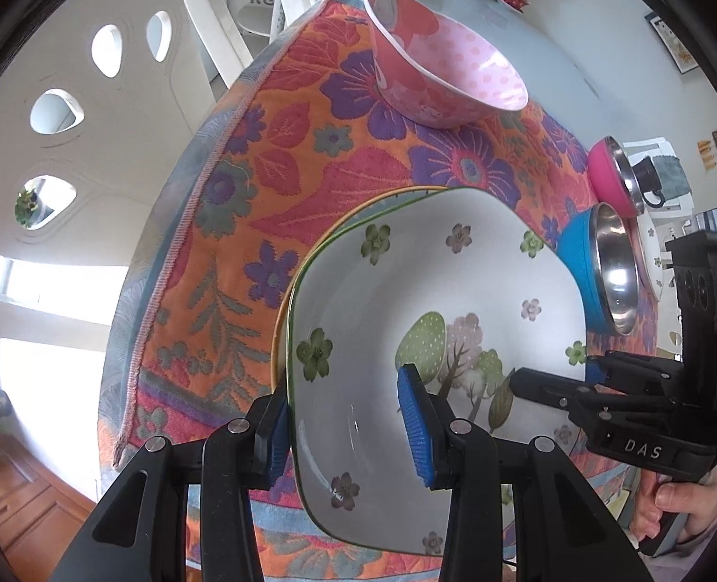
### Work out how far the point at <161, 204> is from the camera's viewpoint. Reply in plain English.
The point at <161, 204> has a depth from the camera of 18.8 cm.

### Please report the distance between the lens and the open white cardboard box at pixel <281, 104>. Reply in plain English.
I'd need a view that shows the open white cardboard box, and this one doesn't.

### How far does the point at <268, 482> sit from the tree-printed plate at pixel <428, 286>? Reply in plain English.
Measured point to point, the tree-printed plate at pixel <428, 286> and the point at <268, 482> are 11.9 cm apart.

